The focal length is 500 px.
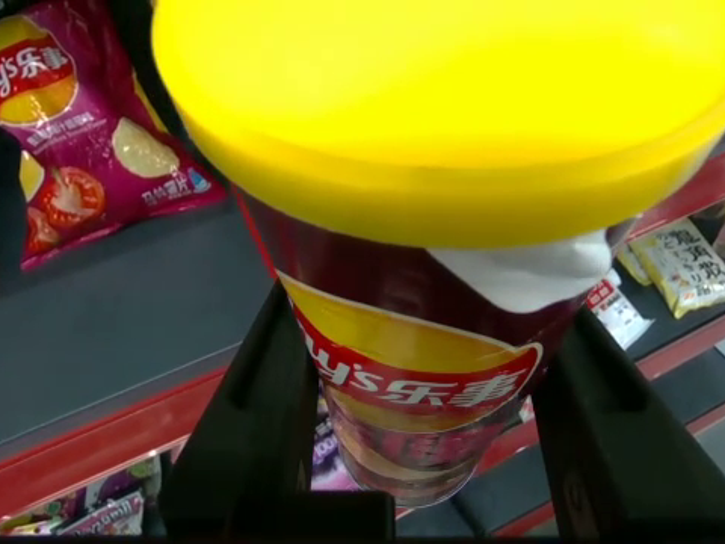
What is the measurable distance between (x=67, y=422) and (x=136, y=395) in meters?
0.04

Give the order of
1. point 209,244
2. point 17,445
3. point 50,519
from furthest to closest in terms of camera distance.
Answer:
point 50,519 → point 209,244 → point 17,445

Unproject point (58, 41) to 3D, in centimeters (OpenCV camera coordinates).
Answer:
(-22.6, -17.1, 37.3)

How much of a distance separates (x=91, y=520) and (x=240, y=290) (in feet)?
1.64

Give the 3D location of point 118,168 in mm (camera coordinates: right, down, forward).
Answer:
(-188, -80, 386)

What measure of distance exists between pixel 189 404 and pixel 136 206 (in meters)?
0.18

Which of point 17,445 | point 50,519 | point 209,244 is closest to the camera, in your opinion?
point 17,445

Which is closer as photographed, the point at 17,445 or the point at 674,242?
the point at 17,445

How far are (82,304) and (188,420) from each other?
0.440ft

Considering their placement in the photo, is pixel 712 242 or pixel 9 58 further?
pixel 712 242

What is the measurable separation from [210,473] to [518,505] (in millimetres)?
1075

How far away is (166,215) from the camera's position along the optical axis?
1.408 ft

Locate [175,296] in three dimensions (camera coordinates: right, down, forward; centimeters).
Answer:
(-13.7, 1.9, 36.3)

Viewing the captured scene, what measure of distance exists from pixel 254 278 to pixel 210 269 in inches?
1.54

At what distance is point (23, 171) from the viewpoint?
39.3cm

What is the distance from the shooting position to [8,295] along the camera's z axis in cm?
39.3

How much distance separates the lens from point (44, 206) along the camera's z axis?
0.39 m

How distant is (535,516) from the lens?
0.97 meters

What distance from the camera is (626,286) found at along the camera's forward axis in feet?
2.60

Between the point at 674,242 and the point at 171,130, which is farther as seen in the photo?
the point at 674,242

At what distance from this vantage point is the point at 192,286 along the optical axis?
14.49 inches

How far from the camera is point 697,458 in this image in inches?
2.56

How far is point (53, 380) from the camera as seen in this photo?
1.082 ft
